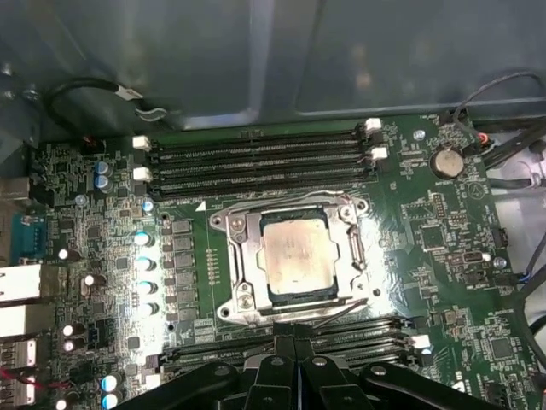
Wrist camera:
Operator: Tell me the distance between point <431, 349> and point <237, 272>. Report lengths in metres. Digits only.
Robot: 0.129
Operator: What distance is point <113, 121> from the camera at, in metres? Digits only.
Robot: 0.208
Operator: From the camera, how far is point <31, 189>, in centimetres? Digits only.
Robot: 18.9
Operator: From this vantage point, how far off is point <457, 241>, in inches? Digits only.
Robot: 8.9
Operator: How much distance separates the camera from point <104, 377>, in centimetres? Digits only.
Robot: 19.0
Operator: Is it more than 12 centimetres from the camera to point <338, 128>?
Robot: yes
